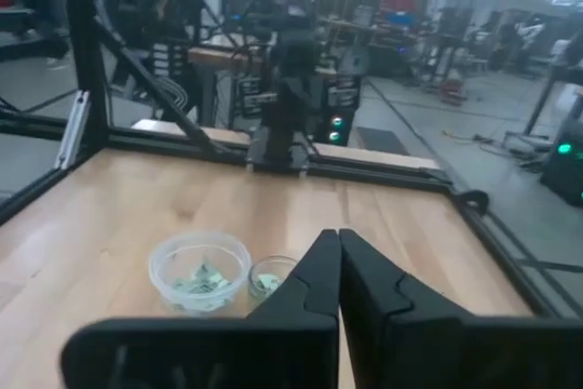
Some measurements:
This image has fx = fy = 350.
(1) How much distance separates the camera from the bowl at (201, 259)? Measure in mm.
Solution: Maybe 419 millimeters.
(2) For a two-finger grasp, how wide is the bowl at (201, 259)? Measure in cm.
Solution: 10.5 centimeters, roughly.
